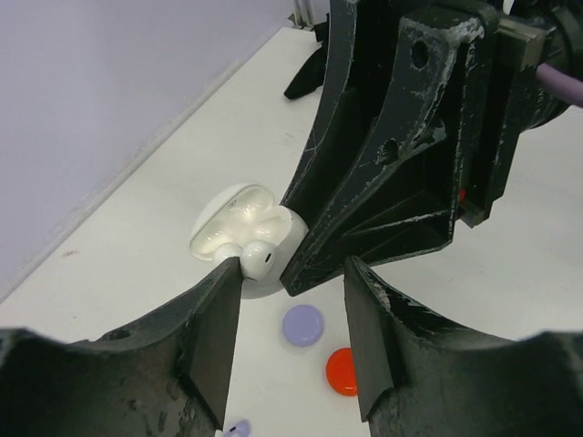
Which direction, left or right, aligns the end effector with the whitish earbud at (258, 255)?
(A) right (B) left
(B)
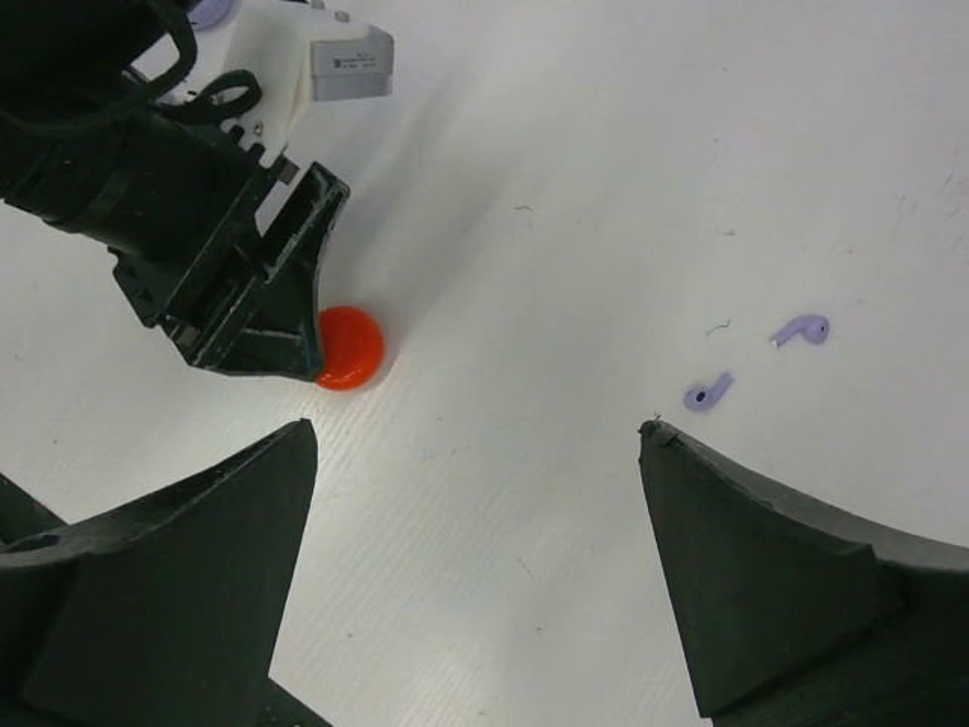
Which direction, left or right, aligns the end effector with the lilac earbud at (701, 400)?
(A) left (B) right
(B)
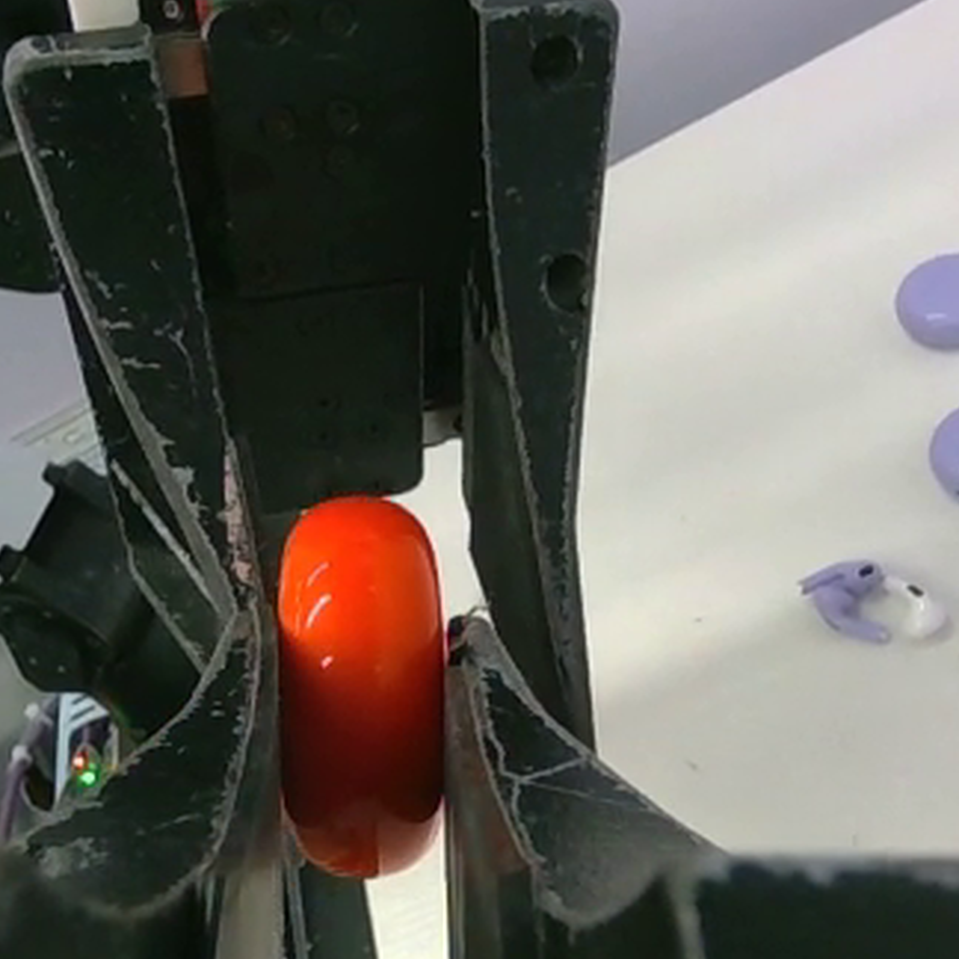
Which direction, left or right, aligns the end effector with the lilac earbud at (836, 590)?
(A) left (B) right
(B)
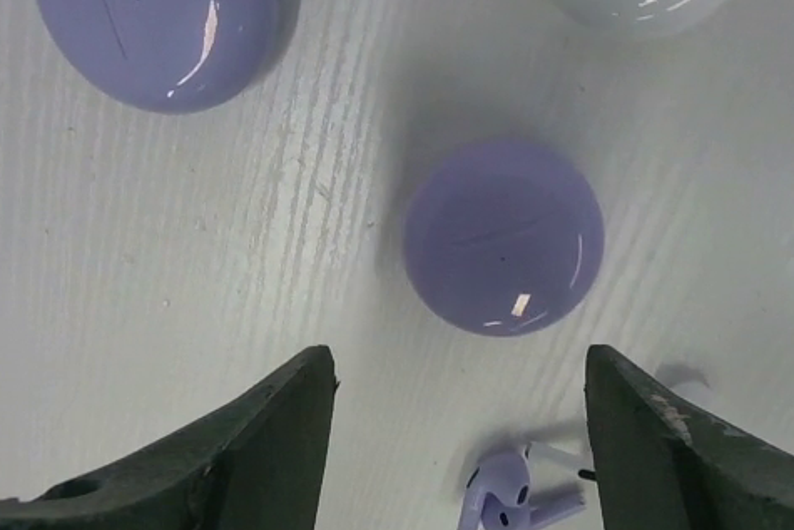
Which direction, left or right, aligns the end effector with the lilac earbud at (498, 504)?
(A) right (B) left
(A)
